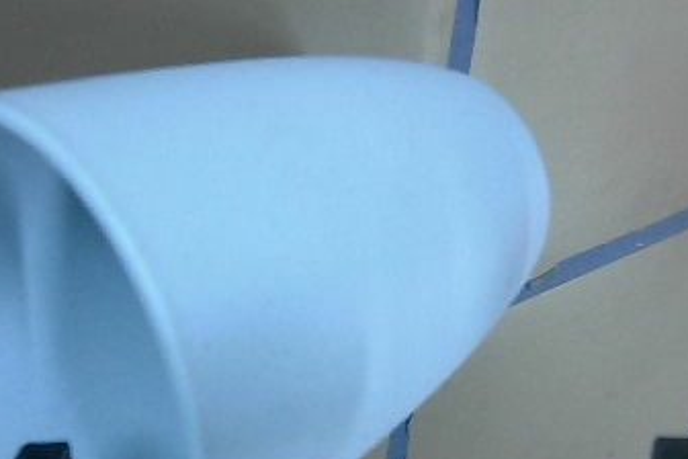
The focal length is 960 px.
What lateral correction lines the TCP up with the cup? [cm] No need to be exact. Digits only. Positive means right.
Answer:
-2
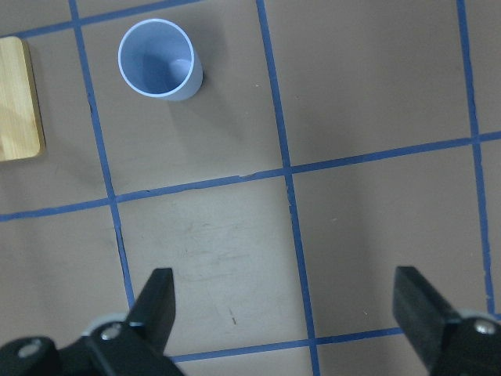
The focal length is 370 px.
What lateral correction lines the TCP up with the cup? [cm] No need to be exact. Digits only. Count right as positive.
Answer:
-14
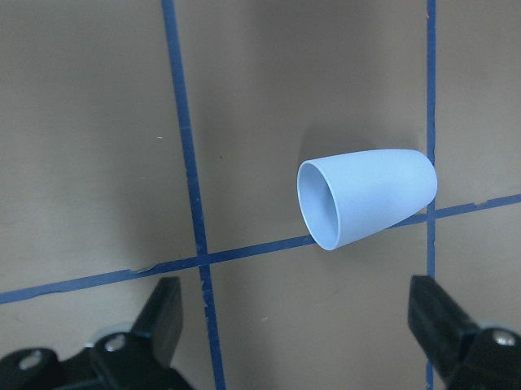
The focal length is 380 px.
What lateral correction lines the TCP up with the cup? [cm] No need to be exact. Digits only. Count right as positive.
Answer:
5
